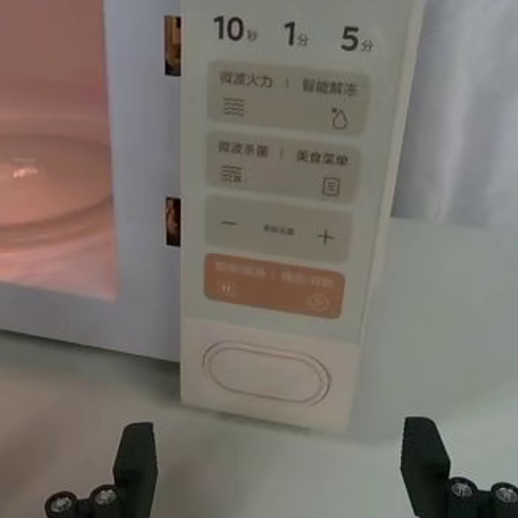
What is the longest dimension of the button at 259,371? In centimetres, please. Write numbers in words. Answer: Six centimetres
